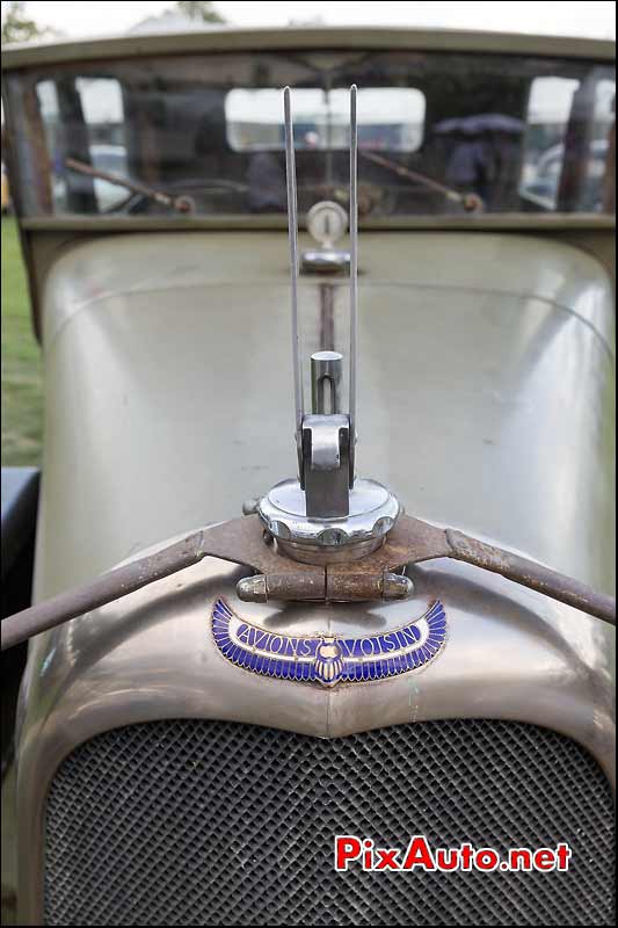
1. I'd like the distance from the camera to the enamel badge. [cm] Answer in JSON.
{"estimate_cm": 81.6}
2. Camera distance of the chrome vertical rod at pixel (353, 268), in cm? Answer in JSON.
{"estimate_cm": 78.8}
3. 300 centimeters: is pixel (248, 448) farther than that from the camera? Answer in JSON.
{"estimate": false}
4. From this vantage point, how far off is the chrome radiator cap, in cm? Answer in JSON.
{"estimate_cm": 81.1}
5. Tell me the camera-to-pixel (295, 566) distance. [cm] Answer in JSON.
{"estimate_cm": 82.9}
